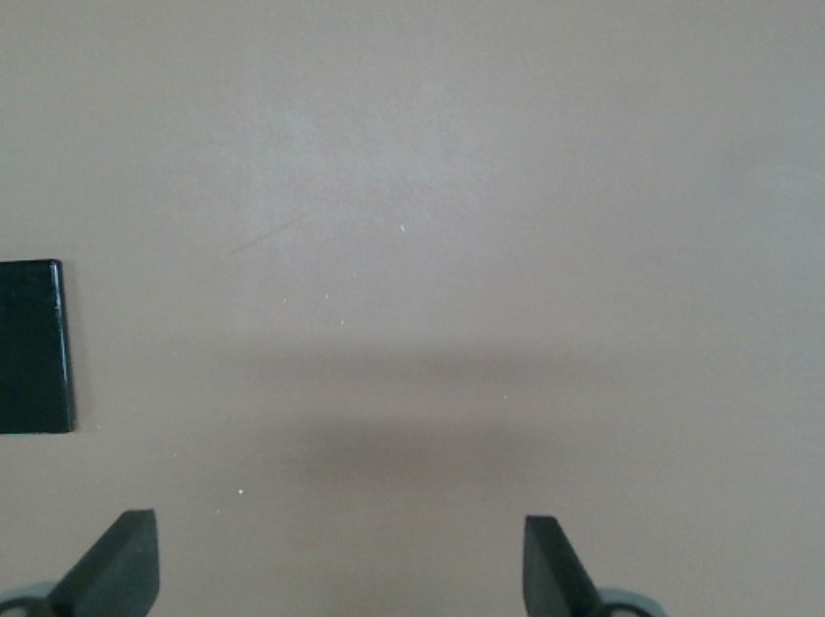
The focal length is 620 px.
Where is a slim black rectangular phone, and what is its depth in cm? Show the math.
Pixel: (21, 291)
Endpoints: (18, 261), (33, 432)
Size in pixels = √((33 − 18)² + (432 − 261)²) = 172 px
True size ≈ 15.7 cm
Depth = focal length × true size / size in pixels = 620 × 15.7 / 172 = 56.6 cm
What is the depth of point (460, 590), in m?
0.586
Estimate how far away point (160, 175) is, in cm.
55.2
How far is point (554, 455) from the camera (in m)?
0.576
